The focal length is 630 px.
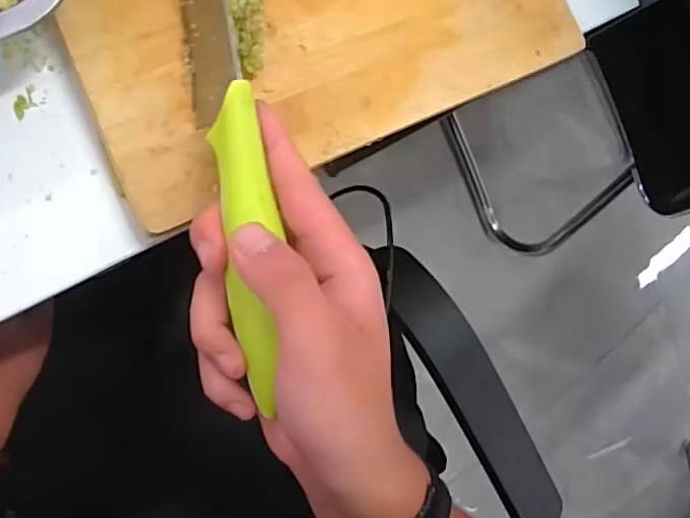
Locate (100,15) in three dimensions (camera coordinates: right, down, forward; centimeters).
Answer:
(-11.6, -11.8, 26.9)

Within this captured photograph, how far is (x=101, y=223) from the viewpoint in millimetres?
278

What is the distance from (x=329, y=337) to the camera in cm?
21.9

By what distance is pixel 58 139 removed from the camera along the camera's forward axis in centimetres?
27.1

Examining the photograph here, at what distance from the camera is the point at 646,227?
1.452 metres

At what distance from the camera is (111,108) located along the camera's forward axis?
0.267m

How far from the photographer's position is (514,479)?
467 mm

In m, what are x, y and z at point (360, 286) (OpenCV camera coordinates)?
(0.006, 0.010, 0.237)

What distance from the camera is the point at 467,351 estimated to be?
1.511 ft

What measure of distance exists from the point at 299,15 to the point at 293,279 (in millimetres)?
157

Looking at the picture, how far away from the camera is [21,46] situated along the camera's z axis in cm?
26.7

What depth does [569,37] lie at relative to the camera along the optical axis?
1.265ft

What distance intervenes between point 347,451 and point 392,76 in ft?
0.640

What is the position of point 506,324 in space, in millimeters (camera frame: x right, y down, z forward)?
(347, 141, 1302)
